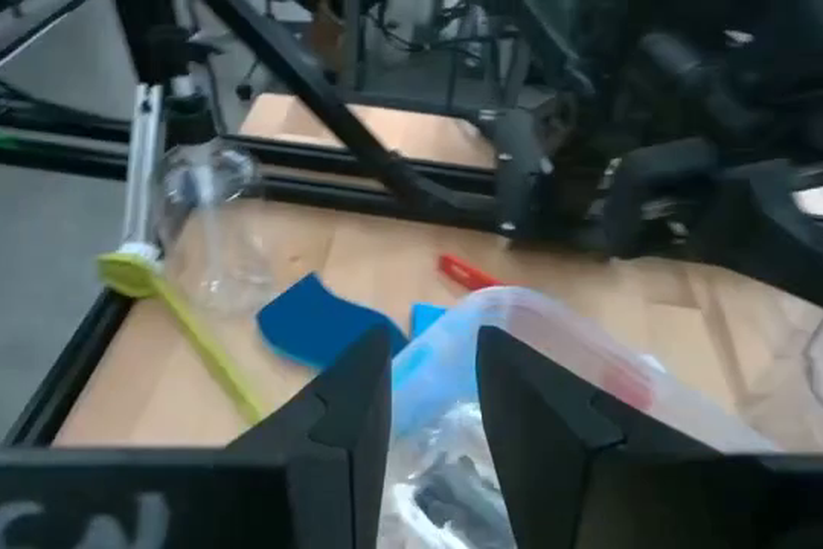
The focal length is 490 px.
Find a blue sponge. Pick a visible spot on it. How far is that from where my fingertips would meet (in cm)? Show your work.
Where the fingertips would meet: pixel (430, 356), depth ~ 10.9 cm
Blue sponge: pixel (311, 322), depth ~ 38.2 cm
Forward = object depth - fingertip depth = 38.2 - 10.9 = 27.3 cm
Right of the fingertips ~ -6.5 cm
Down from the fingertips ~ 2.0 cm
Straight-line distance = sqrt(forward**2 + right**2 + down**2) = sqrt(27.3**2 + (-6.5)**2 + 2.0**2) = 28.1 cm
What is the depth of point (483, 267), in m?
0.45
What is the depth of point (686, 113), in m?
0.27
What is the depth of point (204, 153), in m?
0.30
